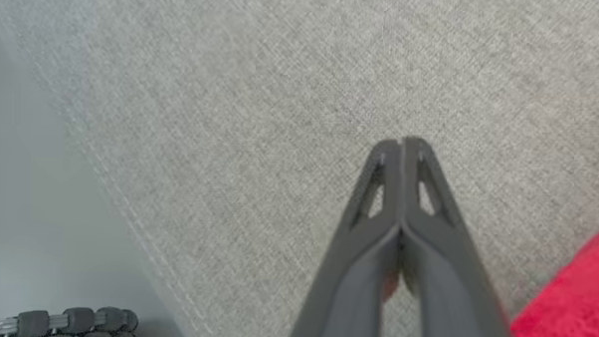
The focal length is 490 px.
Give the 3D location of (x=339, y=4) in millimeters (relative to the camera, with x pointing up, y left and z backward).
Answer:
(62, -15, -181)

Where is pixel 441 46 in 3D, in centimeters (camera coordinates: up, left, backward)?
(4.2, -4.9, -16.4)

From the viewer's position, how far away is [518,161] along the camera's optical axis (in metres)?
0.15

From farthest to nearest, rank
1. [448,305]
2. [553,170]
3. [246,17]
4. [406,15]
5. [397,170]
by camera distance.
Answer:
[246,17] → [406,15] → [553,170] → [397,170] → [448,305]

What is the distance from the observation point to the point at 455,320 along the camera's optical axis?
0.212 ft

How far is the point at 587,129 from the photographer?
0.14m

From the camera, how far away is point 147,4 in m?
0.22

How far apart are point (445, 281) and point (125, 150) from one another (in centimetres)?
17.0

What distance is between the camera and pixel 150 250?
20.4cm

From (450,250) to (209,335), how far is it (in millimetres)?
133

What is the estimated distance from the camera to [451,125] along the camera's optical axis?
0.517ft

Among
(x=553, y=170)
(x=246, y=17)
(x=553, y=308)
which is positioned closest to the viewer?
(x=553, y=308)

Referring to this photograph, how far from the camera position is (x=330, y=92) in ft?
0.58

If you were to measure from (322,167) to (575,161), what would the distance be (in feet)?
0.27

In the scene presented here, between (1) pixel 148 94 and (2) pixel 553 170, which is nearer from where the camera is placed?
(2) pixel 553 170

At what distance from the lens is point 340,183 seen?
169 millimetres

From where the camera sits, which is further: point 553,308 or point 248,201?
point 248,201

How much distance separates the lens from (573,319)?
120 mm

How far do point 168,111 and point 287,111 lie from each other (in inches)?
2.04

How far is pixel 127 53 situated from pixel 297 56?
3.09 inches

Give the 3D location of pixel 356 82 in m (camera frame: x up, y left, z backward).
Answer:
(0.031, -0.020, -0.173)

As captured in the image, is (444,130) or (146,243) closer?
(444,130)
